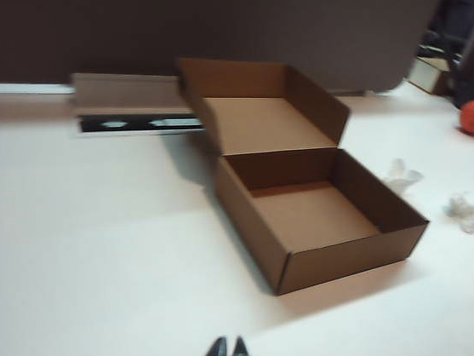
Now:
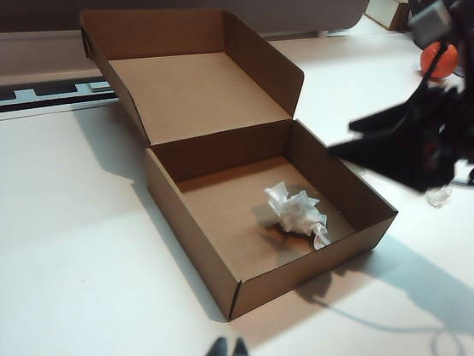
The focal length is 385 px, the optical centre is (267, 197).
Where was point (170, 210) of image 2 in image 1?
[234, 206]
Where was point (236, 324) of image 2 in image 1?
[282, 299]
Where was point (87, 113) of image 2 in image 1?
[171, 138]
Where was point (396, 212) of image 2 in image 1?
[427, 222]
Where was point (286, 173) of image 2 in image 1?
[331, 193]
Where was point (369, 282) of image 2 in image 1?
[404, 283]
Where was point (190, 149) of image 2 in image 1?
[252, 163]
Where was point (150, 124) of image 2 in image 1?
[222, 142]
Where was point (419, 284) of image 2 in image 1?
[450, 291]
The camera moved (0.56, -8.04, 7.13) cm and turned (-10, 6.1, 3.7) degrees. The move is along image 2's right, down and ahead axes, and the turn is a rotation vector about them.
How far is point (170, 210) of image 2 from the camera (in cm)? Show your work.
Same point in image 1: (234, 206)
Lens distortion: small
Without the rotation = (234, 206) rotated by (10, -6.1, -3.7) degrees = (190, 141)
Parallax in y = 141 - 210 = -69 px
Pixels from centre = 141 - 197 = -56 px
Depth = (focal length * move down - pixels from centre * move ahead) / parallax = (385 * (-8.04) - (-56) * 7.13) / (-69) = (-3095.4 - (-399.28)) / (-69) = -2696.12 / (-69) = 39.1 cm
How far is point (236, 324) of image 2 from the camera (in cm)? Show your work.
Same point in image 1: (282, 299)
Lens distortion: small
Without the rotation = (282, 299) rotated by (10, -6.1, -3.7) degrees = (245, 230)
Parallax in y = 230 - 324 = -94 px
Pixels from centre = 230 - 197 = 33 px
Depth = (focal length * move down - pixels from centre * move ahead) / parallax = (385 * (-8.04) - 33 * 7.13) / (-94) = (-3095.4 - 235.29) / (-94) = -3330.69 / (-94) = 35.4 cm
